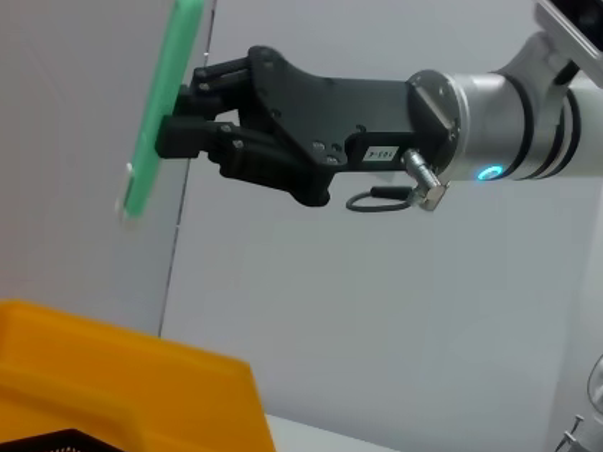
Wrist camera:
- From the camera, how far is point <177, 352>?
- 55.8 centimetres
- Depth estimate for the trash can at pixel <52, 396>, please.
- 43.4 centimetres
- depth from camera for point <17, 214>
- 65.2 centimetres
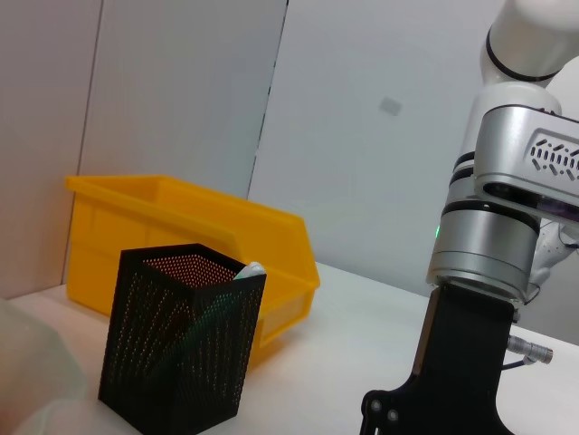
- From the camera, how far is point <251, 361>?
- 49.2 centimetres
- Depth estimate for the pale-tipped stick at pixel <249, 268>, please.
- 37.1 centimetres
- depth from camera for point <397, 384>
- 51.1 centimetres
